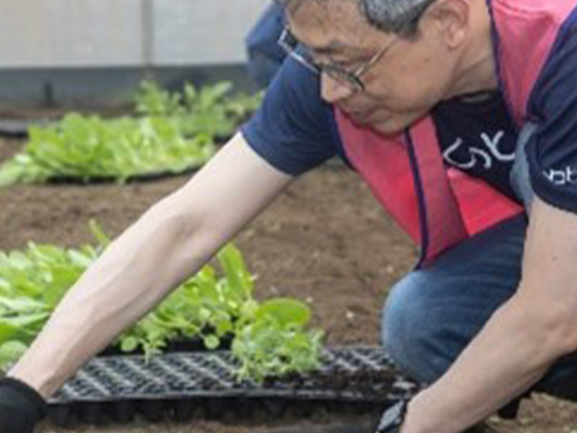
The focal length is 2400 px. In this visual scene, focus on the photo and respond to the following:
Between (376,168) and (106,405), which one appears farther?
(106,405)

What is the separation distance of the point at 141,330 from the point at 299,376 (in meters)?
0.59

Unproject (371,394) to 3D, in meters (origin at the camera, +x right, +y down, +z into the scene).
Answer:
(0.17, 0.35, 4.76)

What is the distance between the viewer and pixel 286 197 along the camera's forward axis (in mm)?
9392

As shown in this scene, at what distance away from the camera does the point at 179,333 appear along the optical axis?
543 cm

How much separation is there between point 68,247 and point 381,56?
387 centimetres

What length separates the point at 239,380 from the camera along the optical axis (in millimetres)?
4861

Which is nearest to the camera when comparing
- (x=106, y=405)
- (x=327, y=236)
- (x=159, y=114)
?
(x=106, y=405)

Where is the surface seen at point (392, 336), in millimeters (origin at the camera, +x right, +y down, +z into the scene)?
(188, 218, 4343)

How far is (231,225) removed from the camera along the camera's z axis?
13.1 ft

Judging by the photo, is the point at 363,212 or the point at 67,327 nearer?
the point at 67,327

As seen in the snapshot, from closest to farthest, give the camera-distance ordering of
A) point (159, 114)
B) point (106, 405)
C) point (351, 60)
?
point (351, 60)
point (106, 405)
point (159, 114)

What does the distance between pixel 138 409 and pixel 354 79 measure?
4.55 feet

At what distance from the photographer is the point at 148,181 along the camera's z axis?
9491 mm

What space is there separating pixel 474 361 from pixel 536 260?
210 millimetres

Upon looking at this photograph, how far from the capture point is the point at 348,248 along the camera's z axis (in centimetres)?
778

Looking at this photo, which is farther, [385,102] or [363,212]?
[363,212]

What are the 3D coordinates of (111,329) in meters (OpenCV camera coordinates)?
(-0.29, 0.19, 3.94)

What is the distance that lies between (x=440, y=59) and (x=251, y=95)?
11.4 meters

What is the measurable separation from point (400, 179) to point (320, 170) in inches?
264

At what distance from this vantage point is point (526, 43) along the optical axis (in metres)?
3.63

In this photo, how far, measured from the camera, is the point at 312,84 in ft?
12.8

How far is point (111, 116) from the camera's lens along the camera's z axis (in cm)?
1434
